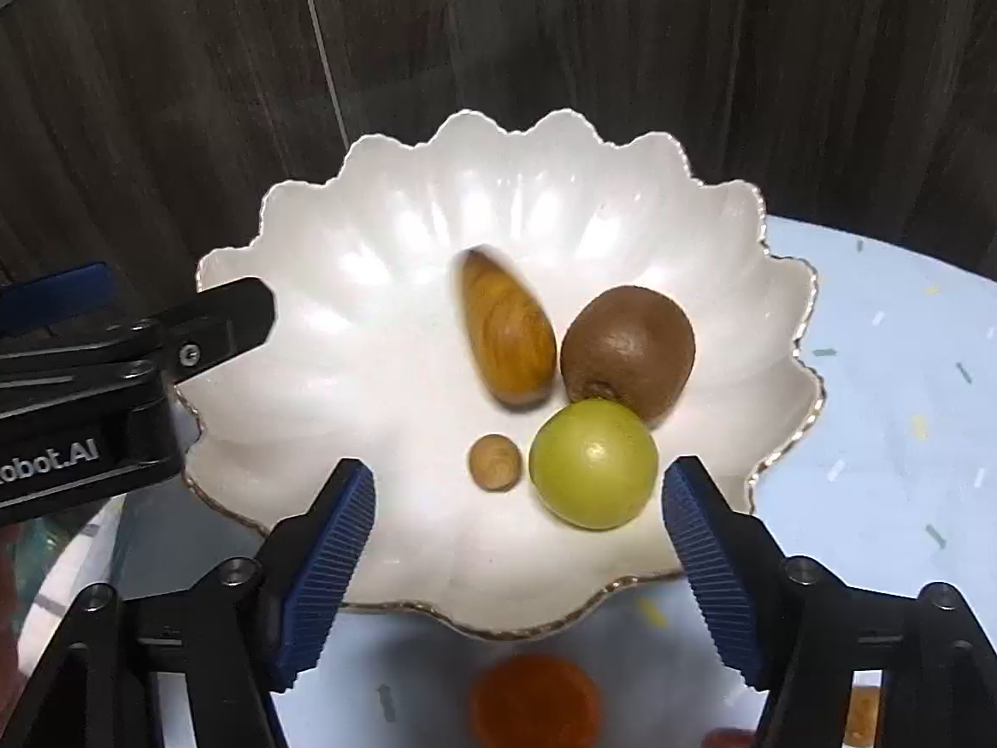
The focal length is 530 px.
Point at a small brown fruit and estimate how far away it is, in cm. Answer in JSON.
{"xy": [507, 325], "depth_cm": 22.5}
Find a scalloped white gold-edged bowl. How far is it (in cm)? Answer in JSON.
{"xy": [364, 368], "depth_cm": 26.5}
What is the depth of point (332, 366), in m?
0.26
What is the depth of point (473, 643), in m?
0.18
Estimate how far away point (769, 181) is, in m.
0.55
